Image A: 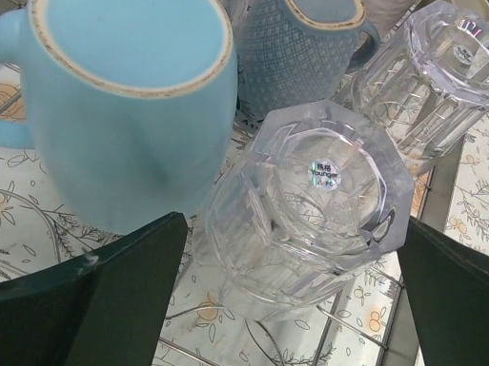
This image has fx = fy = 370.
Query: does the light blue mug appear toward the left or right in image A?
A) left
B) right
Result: A
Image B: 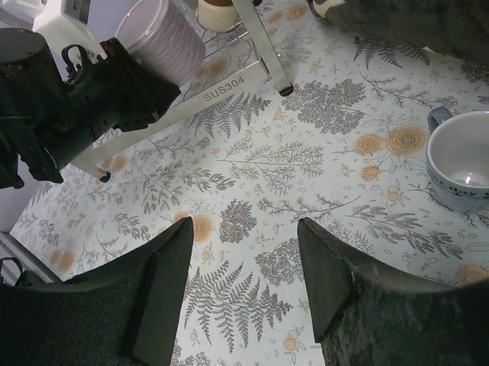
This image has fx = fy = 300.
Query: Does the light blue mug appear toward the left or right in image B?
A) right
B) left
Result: A
